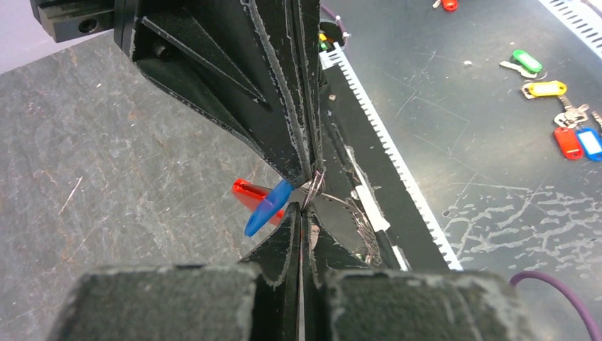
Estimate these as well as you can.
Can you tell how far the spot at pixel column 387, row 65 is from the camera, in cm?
Around 51.2cm.
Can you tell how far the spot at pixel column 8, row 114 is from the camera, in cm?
Around 61.6cm.
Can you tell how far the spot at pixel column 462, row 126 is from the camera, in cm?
Around 44.7cm.
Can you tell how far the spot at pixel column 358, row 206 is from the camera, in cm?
Around 42.8cm.
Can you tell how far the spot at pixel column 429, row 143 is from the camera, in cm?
Around 44.6cm.
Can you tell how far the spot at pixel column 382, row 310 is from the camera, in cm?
Around 3.0cm.
